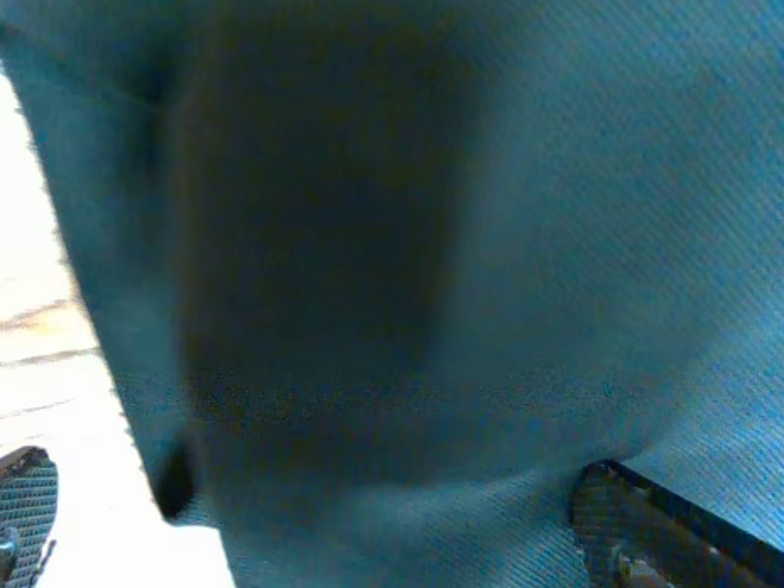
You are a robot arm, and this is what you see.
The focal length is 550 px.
The forward offset of the fabric located at x=353, y=335 from the gripper's fingertips along the gripper's axis is 0.5 inches.
The horizontal and vertical correction to target the fabric located at x=353, y=335 is 0.3 inches to the right and 0.9 inches up.
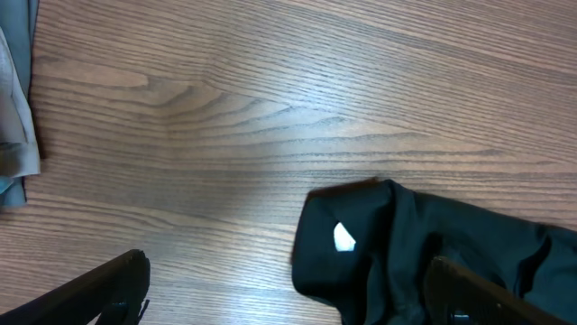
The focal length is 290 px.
The forward offset of the fabric located at x=407, y=226 from the gripper's fingertips along the gripper's axis is 7.2 inches.
The horizontal and vertical correction to target the cloth located at x=22, y=18 is 8.6 inches to the left and 2.9 inches up.
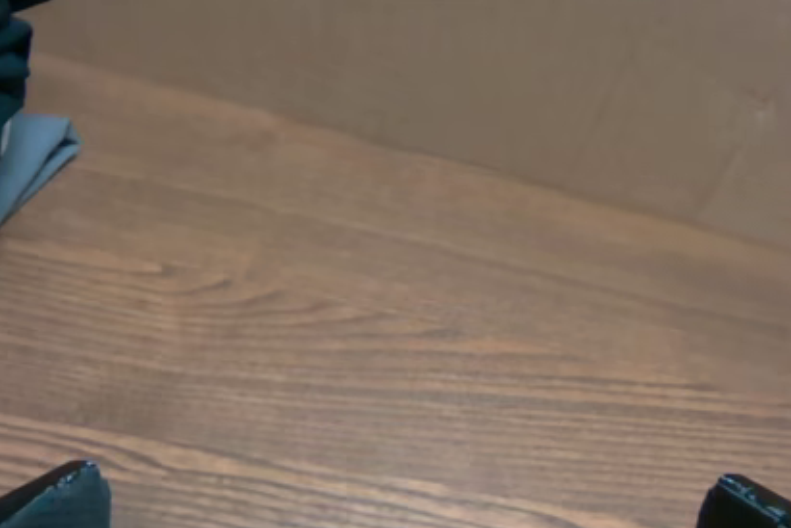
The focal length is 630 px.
The forward offset of the cloth located at x=43, y=149 from the gripper's fingertips along the gripper's axis is 12.1 inches.
